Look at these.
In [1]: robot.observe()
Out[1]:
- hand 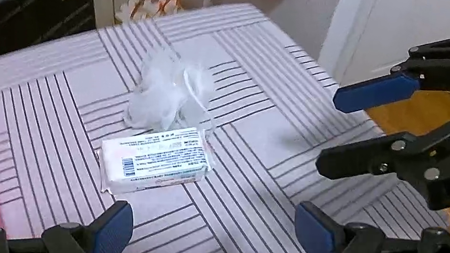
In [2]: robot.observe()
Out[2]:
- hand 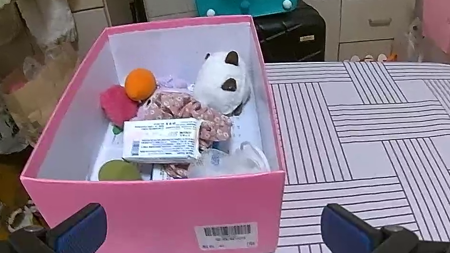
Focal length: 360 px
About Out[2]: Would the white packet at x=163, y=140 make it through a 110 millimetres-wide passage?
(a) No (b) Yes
b

